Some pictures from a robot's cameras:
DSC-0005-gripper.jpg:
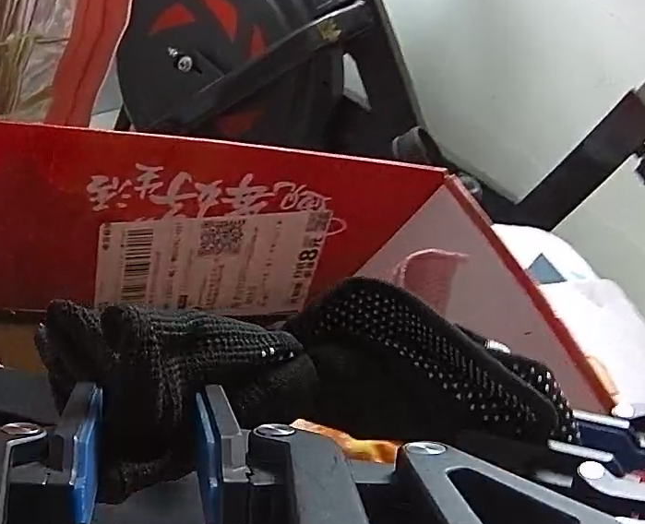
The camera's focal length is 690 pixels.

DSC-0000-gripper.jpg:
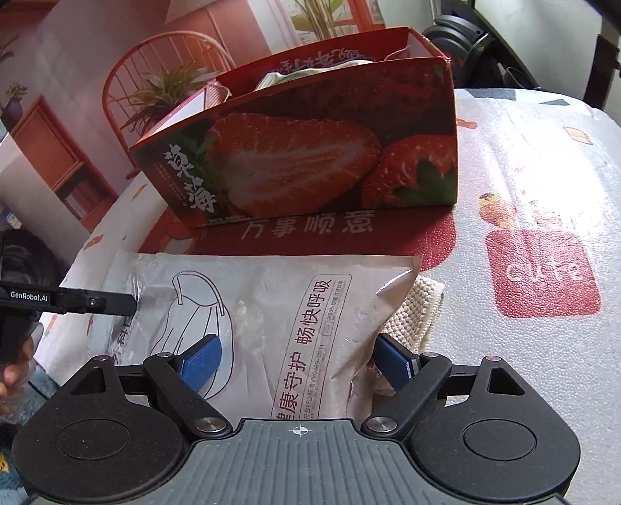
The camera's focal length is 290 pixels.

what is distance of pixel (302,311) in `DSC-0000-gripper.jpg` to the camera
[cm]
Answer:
Pixel (302,311) in `DSC-0000-gripper.jpg` sits about 13.1 cm away.
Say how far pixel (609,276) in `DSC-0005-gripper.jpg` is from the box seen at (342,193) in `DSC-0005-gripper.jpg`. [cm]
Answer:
It comes to 97.7 cm.
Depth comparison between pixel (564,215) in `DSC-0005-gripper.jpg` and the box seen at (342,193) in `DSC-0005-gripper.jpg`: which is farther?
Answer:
The farther one is pixel (564,215) in `DSC-0005-gripper.jpg`.
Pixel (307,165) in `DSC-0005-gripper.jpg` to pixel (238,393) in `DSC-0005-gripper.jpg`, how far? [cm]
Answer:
21.2 cm or so.
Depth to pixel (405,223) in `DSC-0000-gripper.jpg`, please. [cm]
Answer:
23.0 cm from the camera.
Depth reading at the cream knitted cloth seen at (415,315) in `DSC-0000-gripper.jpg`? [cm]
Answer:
14.5 cm.
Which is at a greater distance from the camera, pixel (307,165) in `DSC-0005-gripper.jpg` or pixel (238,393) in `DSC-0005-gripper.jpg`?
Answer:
pixel (307,165) in `DSC-0005-gripper.jpg`
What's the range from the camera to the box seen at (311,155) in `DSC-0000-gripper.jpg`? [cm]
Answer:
Its depth is about 22.1 cm.
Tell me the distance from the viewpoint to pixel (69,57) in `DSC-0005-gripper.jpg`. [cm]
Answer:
Estimated at 84.0 cm.
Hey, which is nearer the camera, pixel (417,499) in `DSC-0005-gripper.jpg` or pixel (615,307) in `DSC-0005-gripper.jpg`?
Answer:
pixel (417,499) in `DSC-0005-gripper.jpg`
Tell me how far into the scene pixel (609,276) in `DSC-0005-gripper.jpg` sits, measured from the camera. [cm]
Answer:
About 120.3 cm from the camera.
